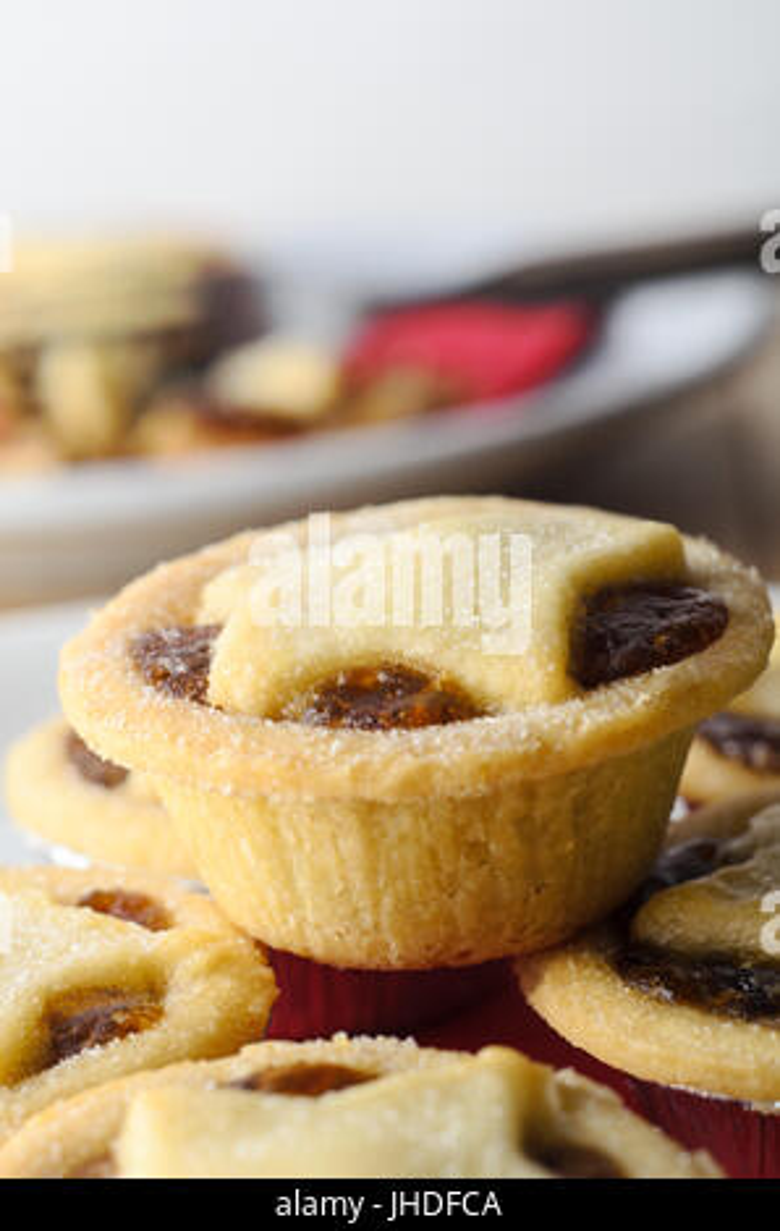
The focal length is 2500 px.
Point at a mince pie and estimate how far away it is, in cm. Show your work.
Position in the image: (422, 718)
Edges: (98, 750), (762, 666)
Size in pixels = √((762 - 98)² + (750 - 666)²) = 669 px
Real size ≈ 6.6 cm
Depth = focal length × real size / size in pixels = 2500 × 6.6 / 669 = 24.7 cm
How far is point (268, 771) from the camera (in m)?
0.24
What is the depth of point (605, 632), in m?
0.25
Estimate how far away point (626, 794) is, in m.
0.25
